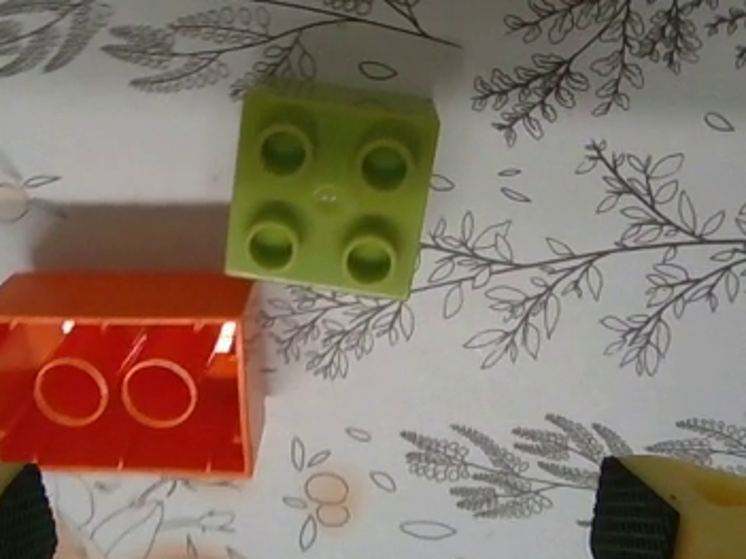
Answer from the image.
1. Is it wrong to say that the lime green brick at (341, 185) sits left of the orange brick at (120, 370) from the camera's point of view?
yes
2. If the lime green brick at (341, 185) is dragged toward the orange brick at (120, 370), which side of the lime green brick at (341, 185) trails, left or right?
right
